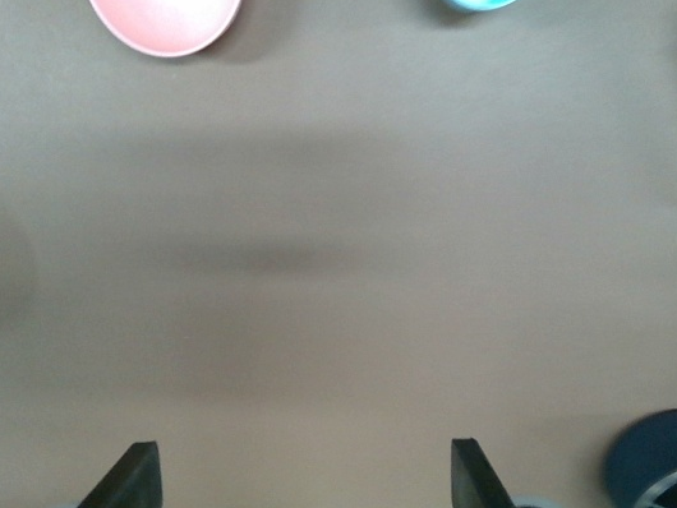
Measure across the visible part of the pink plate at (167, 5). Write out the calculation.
Real size: about 12.8 cm
Edge pixels: (93, 7), (238, 7)
Size in pixels = 238 - 93 = 145 px
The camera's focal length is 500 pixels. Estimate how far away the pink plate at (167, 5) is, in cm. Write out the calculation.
Depth = focal length * real size / size in pixels = 500 * 12.8 / 145 = 44.1 cm
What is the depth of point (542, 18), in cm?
42.4
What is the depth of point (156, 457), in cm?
15.2
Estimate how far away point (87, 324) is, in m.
0.569
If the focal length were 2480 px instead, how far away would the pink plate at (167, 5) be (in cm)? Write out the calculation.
Depth = focal length * real size / size in pixels = 2480 * 12.8 / 145 = 218.9 cm
